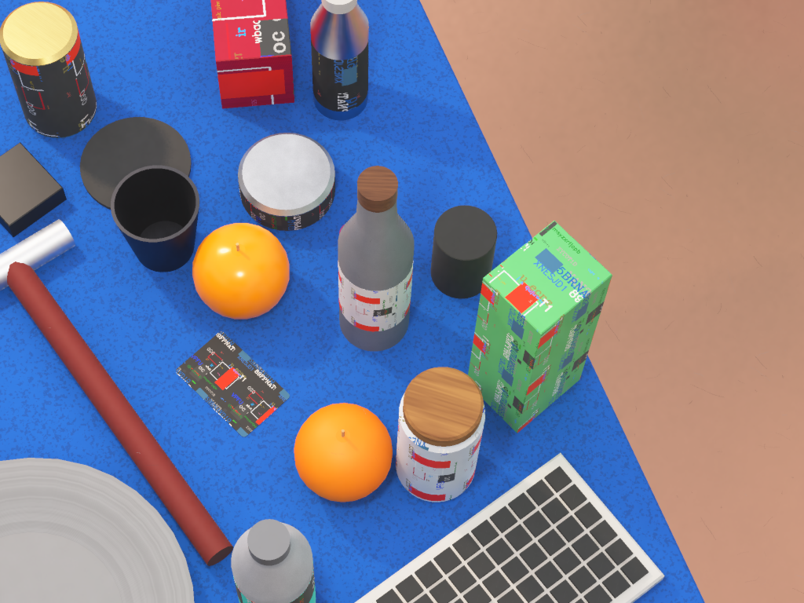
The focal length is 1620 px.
1. Tell me the distance from the viewpoint to the cylinder near (462, 250). In metres, please. No need to be exact. Answer in a sentence.
The depth is 1.3 m.
2. I need the depth offset of the spot at pixel (184, 206) relative to the box near (536, 324), please. In metres, please. No need to be exact. Answer in a sentence.
The spot at pixel (184, 206) sits 0.2 m further back.
3. Is the spot at pixel (434, 318) or is the spot at pixel (568, 246) the farther one from the camera? Answer in a sentence.
The spot at pixel (434, 318) is further.
4. I'm trying to tell which is farther from the camera, the can near (49, 68) or the spot at pixel (655, 454). Answer in a sentence.
The spot at pixel (655, 454) is further away.
5. Looking at this photo, what's the depth of the spot at pixel (379, 596)? In metres, please. No need to be exact. Tell me briefly.
1.3 m, roughly.
6. How much distance lies between the spot at pixel (276, 451) and the spot at pixel (434, 318), point to point? In metres, please. No need to be exact. Tell me briefly.
Looks like 0.2 m.
7. How far off is the card near (232, 384) from whoever took this picture? In metres, please. No need to be exact. Answer in a sentence.
It's 1.4 m away.
8. Depth to the spot at pixel (276, 451), please. In metres, please. No need to be exact. Tell me briefly.
Close to 1.3 m.
